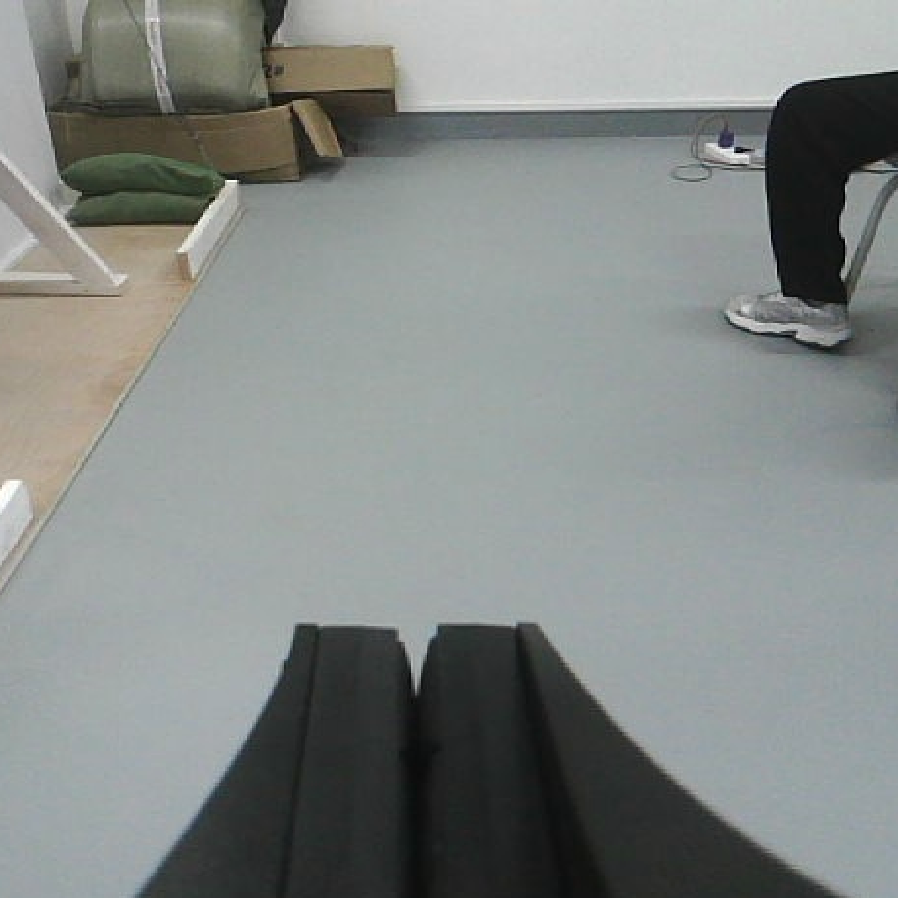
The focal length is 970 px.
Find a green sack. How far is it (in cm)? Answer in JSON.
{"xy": [110, 171], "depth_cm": 297.2}
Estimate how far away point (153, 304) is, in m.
2.489
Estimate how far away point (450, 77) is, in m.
3.784
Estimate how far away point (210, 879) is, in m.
0.090
